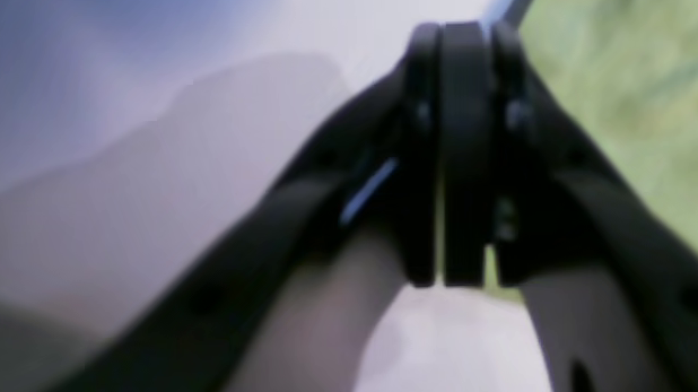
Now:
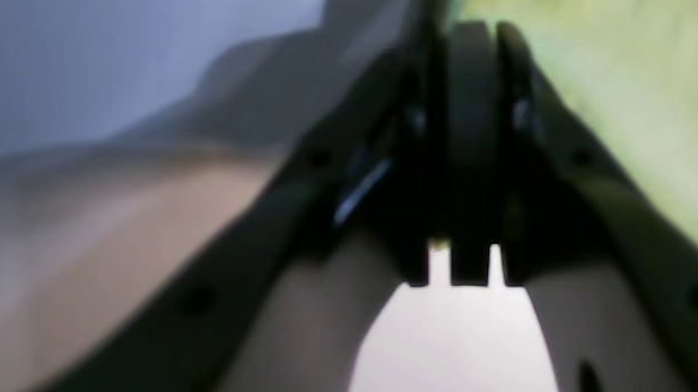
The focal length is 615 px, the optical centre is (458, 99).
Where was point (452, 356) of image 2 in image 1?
out of view
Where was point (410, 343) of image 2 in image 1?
hidden
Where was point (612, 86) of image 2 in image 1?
out of view
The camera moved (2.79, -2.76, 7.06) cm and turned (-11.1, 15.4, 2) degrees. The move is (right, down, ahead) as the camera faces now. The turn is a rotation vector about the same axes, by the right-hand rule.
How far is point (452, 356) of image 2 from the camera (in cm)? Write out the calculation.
Match in image 1: out of view, so can't triangulate
Estimated depth ≈ 14.5 cm
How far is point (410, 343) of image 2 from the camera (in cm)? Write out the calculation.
Match in image 1: hidden, so can't triangulate
Estimated depth ≈ 13.9 cm
